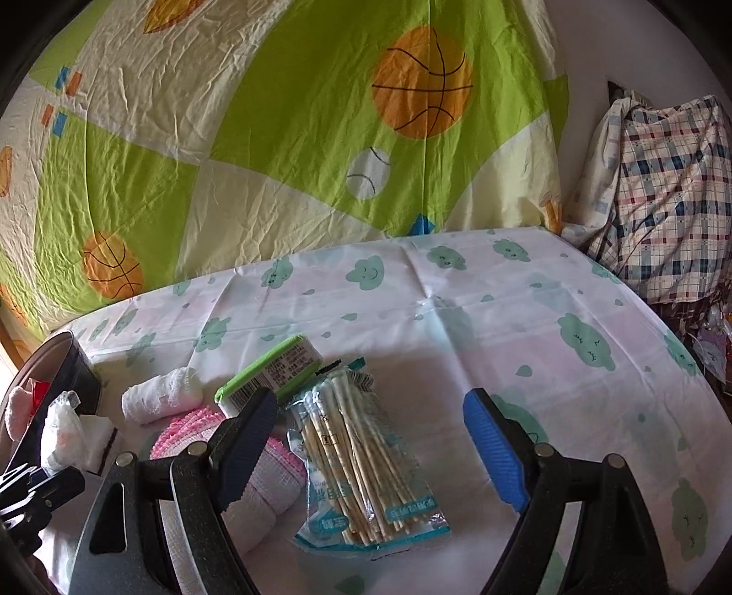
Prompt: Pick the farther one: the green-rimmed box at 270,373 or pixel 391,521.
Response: The green-rimmed box at 270,373 is more distant.

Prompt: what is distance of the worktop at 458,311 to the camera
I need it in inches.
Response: Close to 9.5in.

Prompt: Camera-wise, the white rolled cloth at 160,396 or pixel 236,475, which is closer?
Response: Looks like pixel 236,475.

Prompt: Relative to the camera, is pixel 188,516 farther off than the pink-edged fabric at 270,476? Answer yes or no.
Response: No

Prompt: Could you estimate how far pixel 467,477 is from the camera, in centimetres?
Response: Somewhere near 12.7cm.

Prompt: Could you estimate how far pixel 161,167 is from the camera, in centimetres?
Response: Close to 25.9cm.

